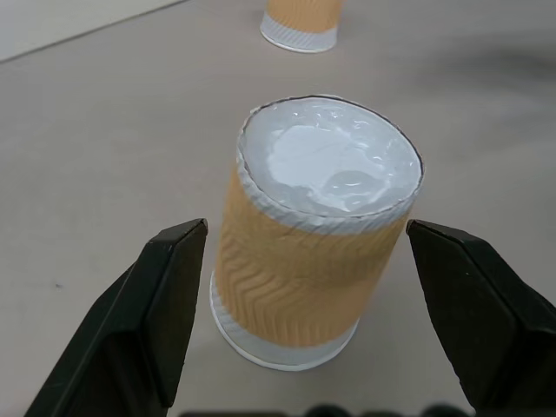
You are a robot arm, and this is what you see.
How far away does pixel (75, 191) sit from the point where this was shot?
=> 17.5 cm
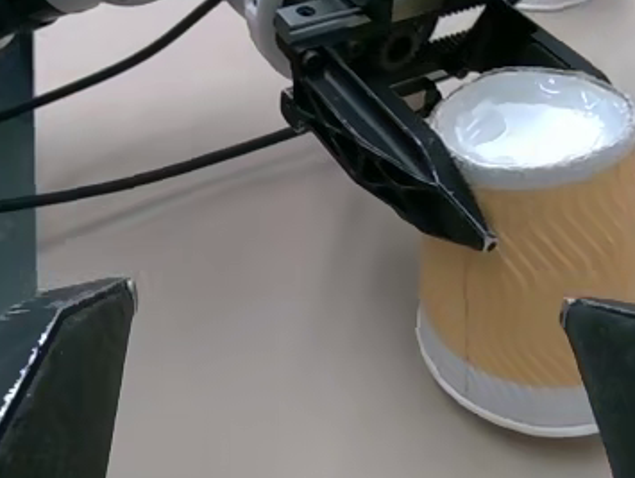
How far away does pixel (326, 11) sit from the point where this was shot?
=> 21.9 cm
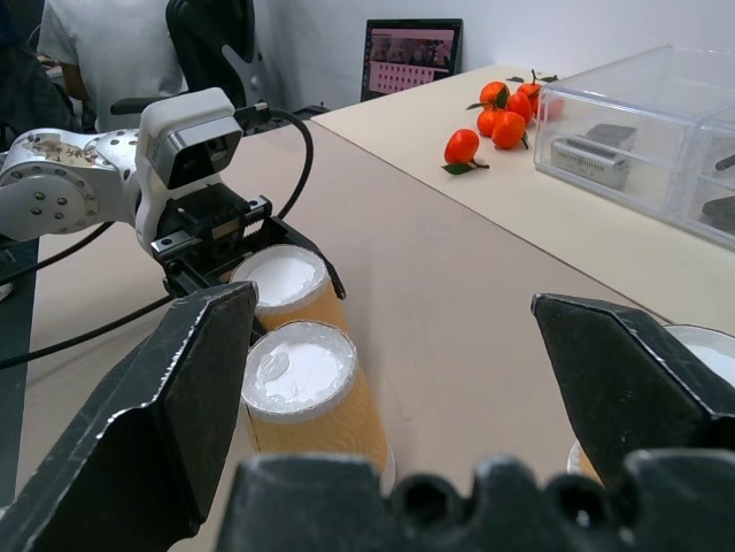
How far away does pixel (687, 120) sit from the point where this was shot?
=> 35.4 cm
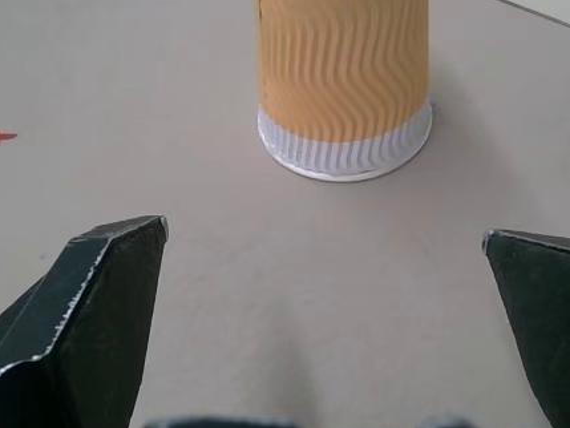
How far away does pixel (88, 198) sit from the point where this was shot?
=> 21.6 cm
